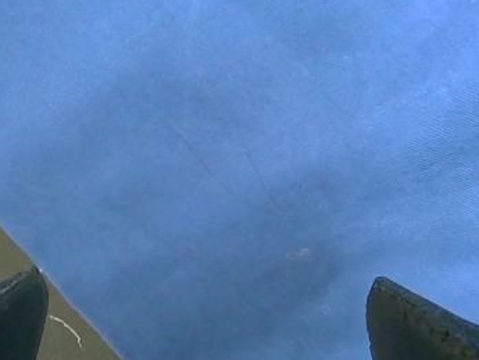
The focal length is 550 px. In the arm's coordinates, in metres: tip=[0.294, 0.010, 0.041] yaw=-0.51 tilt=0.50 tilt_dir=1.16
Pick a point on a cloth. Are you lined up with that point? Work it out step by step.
Cloth: at (236, 103)
Spot straight below the gripper: (208, 252)
Error right in the image: about 0.008 m
Error up in the image: about 0.047 m
Image right, in the arm's axes = (cos(yaw), sin(yaw)) = (cos(-0.51), sin(-0.51)) = (0.873, -0.488)
Image up, in the arm's axes = (-sin(yaw), cos(yaw)) = (0.488, 0.873)
Move = error right * image right + error up * image up = 0.008 * (0.873, -0.488) + 0.047 * (0.488, 0.873) = (0.030, 0.037) m
New position = tip + move = (0.294, 0.010) + (0.030, 0.037) = (0.324, 0.047) m
Distance to move = sqrt(0.030^2 + 0.037^2) = 0.048 m
Lined up (within 0.02 m)? 0.048 >= 0.02, so no
